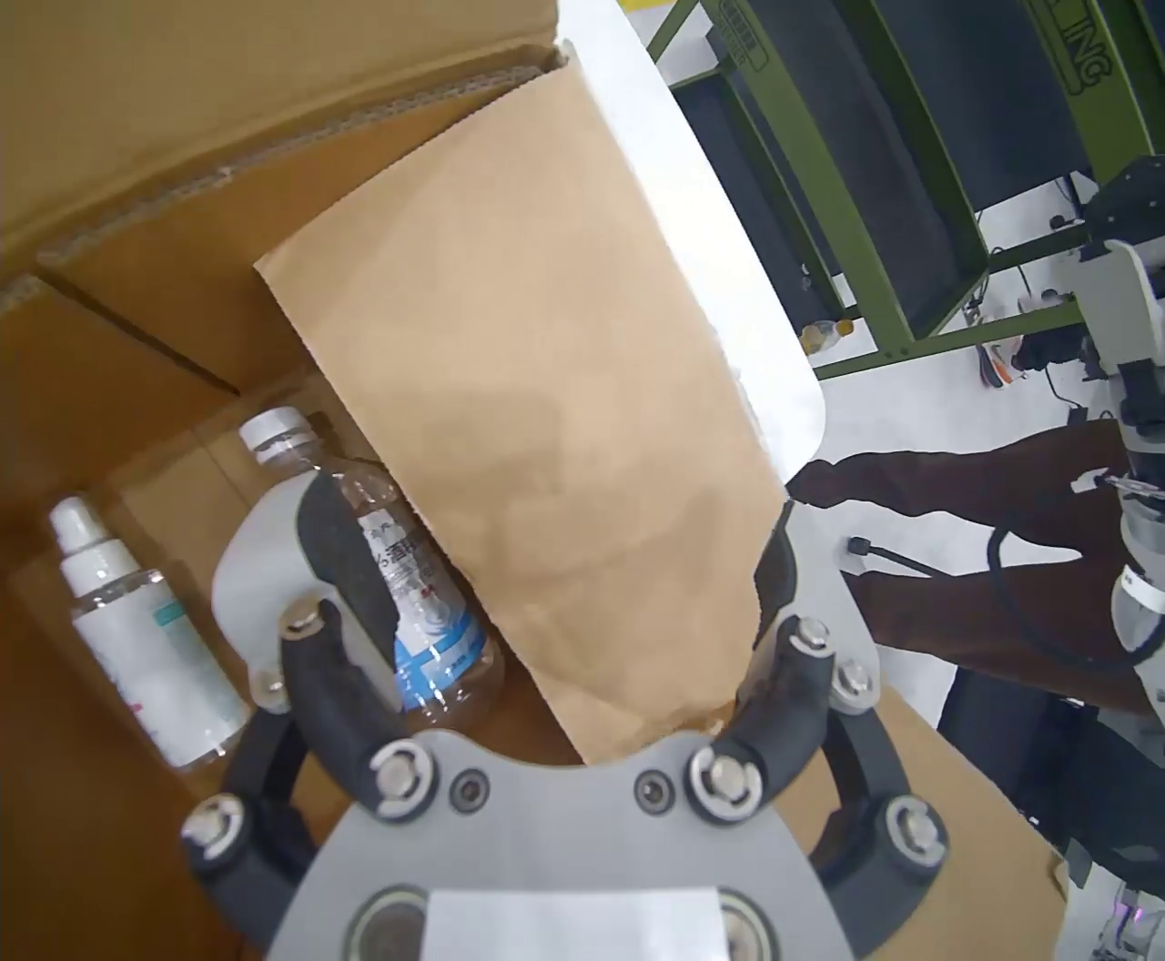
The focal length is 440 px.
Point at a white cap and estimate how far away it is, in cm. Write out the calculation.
Pixel: (277, 421)
Endpoints: (245, 444), (305, 418)
Size in pixels = √((305 - 245)² + (444 - 418)²) = 65 px
Real size ≈ 3.0 cm
Depth = focal length · real size / size in pixels = 440 · 3.0 / 65 = 20.3 cm
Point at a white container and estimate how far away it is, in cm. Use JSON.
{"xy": [127, 612], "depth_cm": 18.2}
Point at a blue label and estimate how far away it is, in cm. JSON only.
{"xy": [426, 672], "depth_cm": 20.5}
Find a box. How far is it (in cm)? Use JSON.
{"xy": [171, 145], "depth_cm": 8.4}
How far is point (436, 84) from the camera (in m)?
0.111
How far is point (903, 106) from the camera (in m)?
0.721
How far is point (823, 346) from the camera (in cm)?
89.9
